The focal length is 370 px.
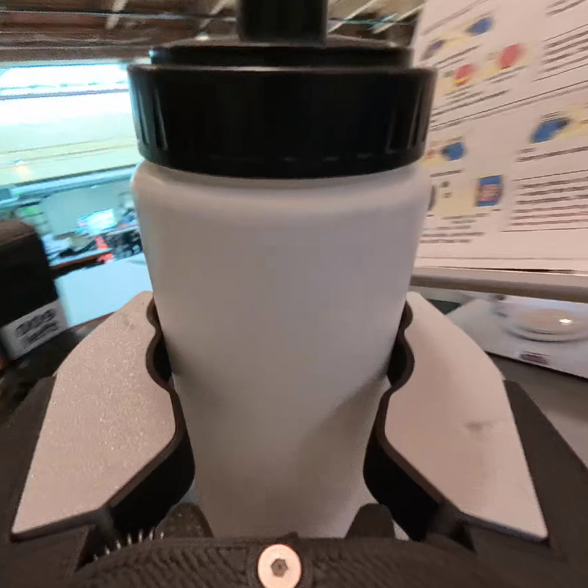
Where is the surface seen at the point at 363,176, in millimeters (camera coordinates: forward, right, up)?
(68, 12, 21)

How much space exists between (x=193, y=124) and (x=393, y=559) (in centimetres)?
7.3

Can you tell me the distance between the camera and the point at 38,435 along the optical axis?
69mm

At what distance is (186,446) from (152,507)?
12mm

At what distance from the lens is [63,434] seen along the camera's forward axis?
0.228 ft

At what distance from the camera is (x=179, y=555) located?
0.05 metres

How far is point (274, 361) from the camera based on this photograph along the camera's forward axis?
0.265ft

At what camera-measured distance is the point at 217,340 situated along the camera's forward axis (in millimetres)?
81

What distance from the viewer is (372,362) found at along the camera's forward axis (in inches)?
3.69

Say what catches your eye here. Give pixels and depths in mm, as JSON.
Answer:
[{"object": "white label", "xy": [34, 328], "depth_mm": 226}]

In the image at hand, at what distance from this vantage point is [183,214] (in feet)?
0.23

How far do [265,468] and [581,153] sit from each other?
0.34 m

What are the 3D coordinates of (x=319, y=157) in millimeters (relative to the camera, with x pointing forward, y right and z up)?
(63, 4, 23)

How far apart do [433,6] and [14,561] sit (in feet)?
1.88

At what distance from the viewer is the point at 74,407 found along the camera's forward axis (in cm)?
7.6
